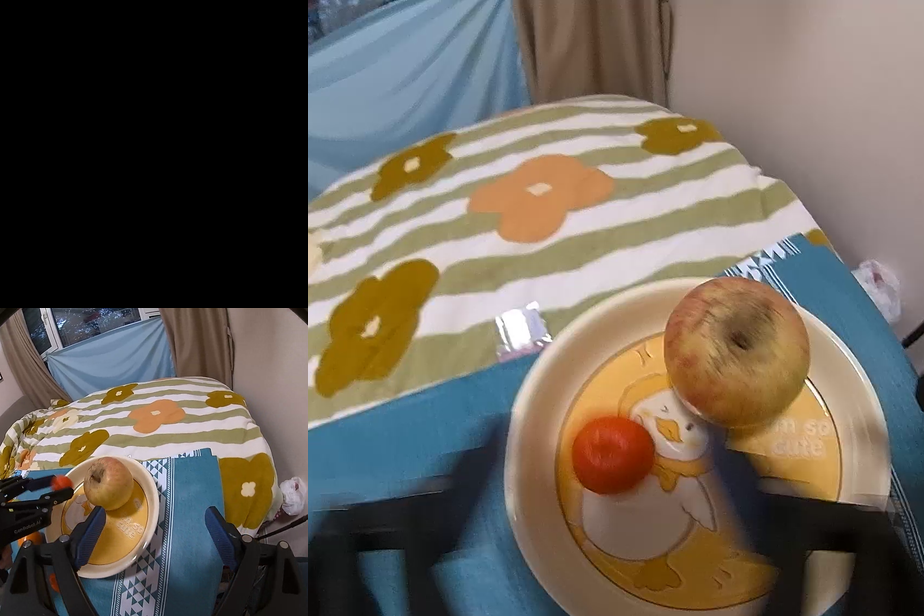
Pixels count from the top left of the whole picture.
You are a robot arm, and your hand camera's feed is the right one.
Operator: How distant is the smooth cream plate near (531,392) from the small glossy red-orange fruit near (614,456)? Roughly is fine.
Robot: 5 centimetres
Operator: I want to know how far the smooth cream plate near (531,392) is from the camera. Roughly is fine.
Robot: 16 centimetres
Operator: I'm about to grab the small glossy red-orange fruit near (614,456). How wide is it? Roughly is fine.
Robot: 4 centimetres
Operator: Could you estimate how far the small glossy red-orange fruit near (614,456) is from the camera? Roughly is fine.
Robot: 14 centimetres
